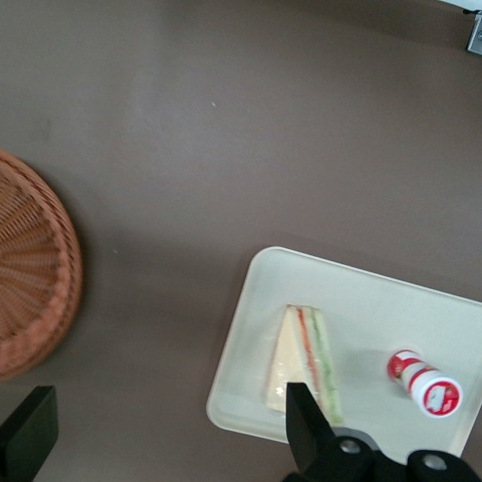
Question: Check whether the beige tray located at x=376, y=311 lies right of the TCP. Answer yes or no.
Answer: yes

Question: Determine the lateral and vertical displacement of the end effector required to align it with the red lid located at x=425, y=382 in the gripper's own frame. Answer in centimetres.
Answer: right 27.7 cm / down 15.0 cm

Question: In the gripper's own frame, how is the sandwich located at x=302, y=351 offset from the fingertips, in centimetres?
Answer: right 15.5 cm / down 14.7 cm / forward 33.7 cm

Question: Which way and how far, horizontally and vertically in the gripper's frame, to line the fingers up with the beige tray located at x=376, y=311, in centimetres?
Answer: right 25.6 cm / down 9.6 cm

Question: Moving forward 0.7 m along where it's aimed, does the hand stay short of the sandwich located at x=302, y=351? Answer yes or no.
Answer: no

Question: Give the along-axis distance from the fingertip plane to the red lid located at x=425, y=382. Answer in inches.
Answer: 10.3 in

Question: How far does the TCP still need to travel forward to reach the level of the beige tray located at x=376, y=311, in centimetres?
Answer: 35.1 cm

